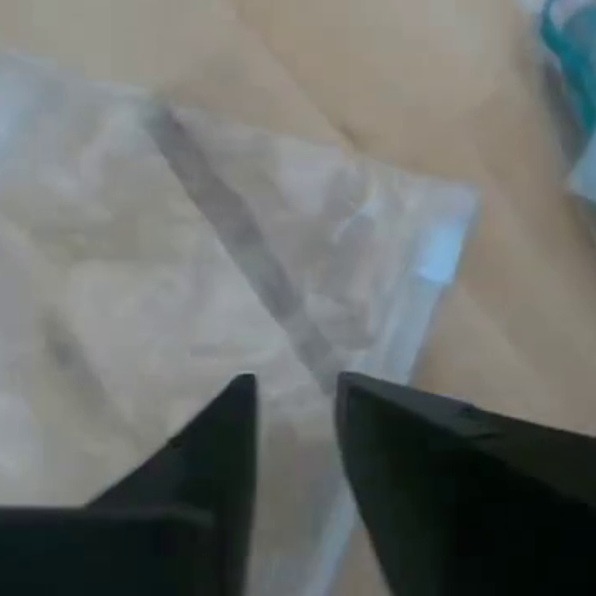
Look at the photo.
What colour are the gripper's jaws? The gripper's jaws are black.
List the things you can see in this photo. clear plastic bag, light brown surface, black gripper jaws, part of a teal item
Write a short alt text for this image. A blurry close-up of a gripper above a clear plastic bag on a light brown surface.
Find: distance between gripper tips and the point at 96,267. 2.8 inches.
